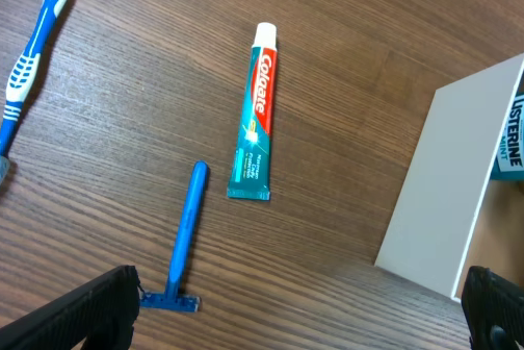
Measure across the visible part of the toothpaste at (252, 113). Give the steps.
Physical size ~ 13.5 cm
Endpoints: (248, 198), (256, 32)
Apparent size = sqrt((256 - 248)**2 + (198 - 32)**2) = 166 px
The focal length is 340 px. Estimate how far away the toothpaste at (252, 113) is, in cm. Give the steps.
Distance = focal length * physical size / apparent size = 340 * 13.5 / 166 = 27.7 cm
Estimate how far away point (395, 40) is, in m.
0.332
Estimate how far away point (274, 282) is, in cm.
27.9
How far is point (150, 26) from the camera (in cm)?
26.8
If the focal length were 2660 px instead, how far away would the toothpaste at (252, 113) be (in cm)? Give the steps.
Distance = focal length * physical size / apparent size = 2660 * 13.5 / 166 = 216.3 cm
